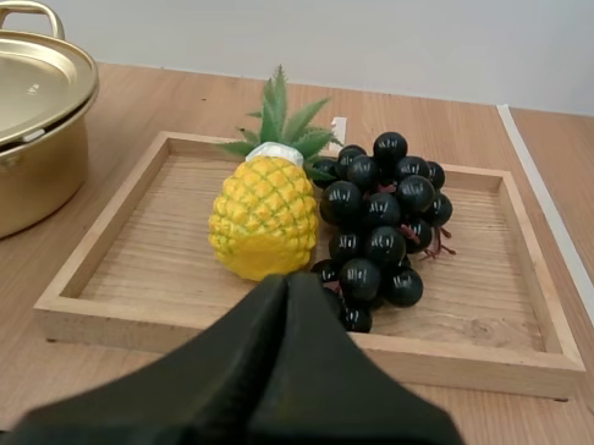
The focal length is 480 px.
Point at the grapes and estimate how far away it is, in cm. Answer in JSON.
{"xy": [379, 215], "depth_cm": 24.9}
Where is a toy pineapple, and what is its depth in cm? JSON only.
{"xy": [264, 213], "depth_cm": 23.3}
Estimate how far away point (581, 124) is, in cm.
47.3
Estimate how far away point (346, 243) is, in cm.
24.7
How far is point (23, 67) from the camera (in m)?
0.308
